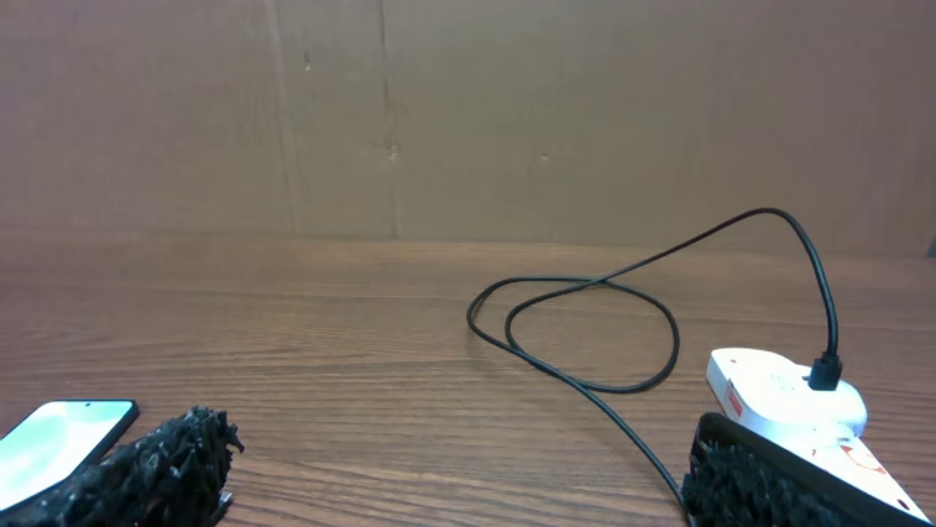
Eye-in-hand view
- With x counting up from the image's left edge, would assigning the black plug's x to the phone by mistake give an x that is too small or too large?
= too large
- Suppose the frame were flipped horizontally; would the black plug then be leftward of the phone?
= yes
